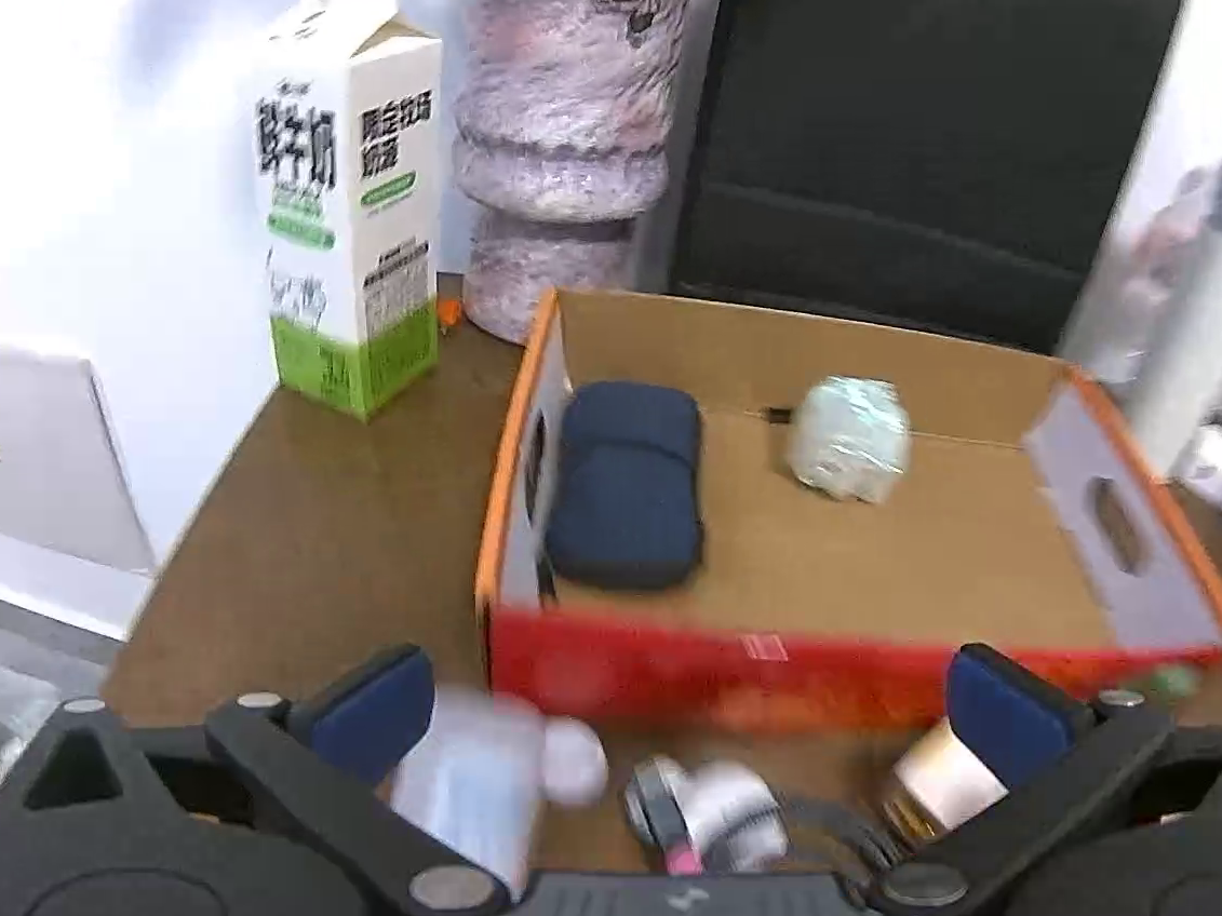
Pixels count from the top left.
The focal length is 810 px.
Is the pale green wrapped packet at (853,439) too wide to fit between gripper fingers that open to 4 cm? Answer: Yes
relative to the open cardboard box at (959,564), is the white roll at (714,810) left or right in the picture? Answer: Left
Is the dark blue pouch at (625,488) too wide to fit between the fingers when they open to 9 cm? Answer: No
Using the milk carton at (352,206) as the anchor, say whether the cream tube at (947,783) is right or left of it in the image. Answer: Right
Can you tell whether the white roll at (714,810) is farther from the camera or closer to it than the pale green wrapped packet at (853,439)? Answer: Closer
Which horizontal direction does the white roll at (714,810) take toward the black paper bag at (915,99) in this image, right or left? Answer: Right
